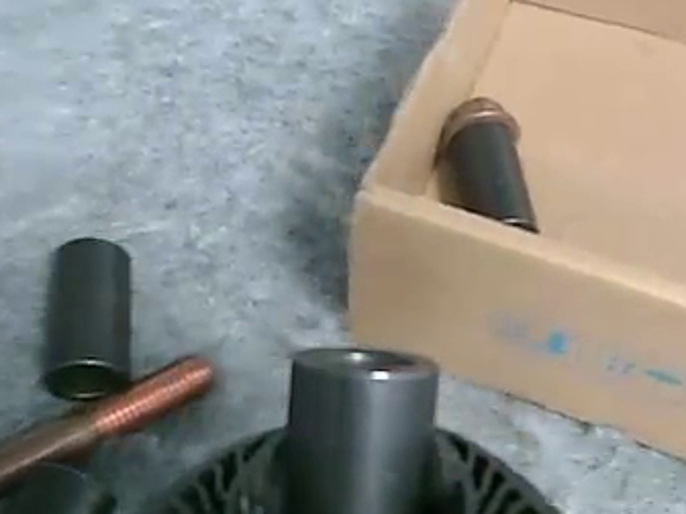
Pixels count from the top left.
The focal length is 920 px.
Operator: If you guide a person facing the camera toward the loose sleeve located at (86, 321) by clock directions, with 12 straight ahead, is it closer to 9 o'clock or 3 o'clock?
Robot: 3 o'clock
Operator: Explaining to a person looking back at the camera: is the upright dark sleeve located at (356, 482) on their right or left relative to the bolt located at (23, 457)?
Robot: left
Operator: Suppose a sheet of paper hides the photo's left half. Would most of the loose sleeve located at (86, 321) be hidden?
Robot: yes
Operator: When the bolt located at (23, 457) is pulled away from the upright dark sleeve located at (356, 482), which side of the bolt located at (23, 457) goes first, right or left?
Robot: left
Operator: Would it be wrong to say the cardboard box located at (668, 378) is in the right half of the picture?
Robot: no
